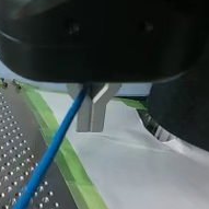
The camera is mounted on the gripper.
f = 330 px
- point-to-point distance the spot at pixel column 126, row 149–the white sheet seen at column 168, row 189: 0.123 metres
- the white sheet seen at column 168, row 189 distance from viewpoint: 0.526 metres
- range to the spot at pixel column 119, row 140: 0.647 metres
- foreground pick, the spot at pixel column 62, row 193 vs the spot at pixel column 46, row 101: The spot at pixel column 62, row 193
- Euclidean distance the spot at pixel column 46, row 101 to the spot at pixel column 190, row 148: 0.325 metres
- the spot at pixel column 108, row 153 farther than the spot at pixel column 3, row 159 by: 0.138 metres
